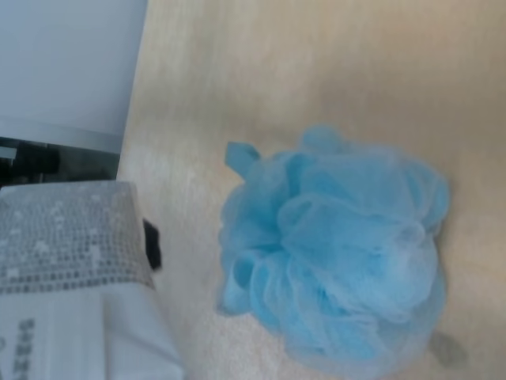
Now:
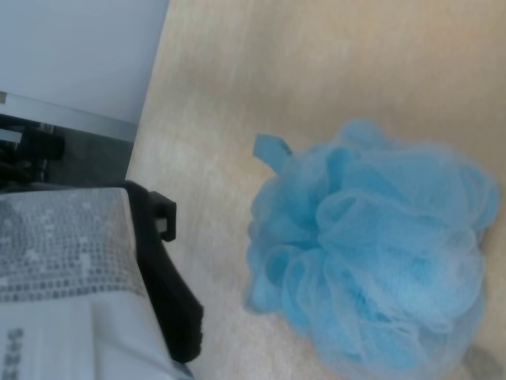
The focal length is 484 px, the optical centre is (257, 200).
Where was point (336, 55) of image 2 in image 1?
[301, 62]
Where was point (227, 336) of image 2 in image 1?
[217, 339]
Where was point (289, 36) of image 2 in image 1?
[258, 44]
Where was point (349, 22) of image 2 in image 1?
[311, 30]
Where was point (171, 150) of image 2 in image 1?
[155, 160]
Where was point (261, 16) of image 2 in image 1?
[231, 26]
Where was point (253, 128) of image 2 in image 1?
[230, 135]
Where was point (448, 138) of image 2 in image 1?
[405, 137]
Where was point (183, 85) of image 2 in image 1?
[162, 96]
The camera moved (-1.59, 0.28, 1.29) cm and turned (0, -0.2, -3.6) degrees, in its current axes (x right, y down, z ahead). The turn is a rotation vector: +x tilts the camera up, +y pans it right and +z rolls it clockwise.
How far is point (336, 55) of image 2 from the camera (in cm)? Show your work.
Match in image 1: (301, 62)
Lens distortion: small
With the camera's turn undone = (301, 62) rotated by (0, 0.2, 3.6) degrees = (311, 65)
Parallax in x = 311 - 336 = -25 px
Pixels from centre = 311 - 257 = 54 px
Depth = (focal length * move right - pixels from centre * move ahead) / parallax = (484 * (-1.59) - 54 * 1.29) / (-25) = (-769.56 - 69.66) / (-25) = -839.22 / (-25) = 33.6 cm
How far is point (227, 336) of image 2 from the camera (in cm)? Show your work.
Match in image 1: (217, 339)
Lens distortion: small
With the camera's turn undone = (217, 339) rotated by (0, 0.2, 3.6) degrees = (210, 336)
Parallax in x = 210 - 227 = -17 px
Pixels from centre = 210 - 257 = -47 px
Depth = (focal length * move right - pixels from centre * move ahead) / parallax = (484 * (-1.59) - (-47) * 1.29) / (-17) = (-769.56 - (-60.63)) / (-17) = -708.93 / (-17) = 41.7 cm
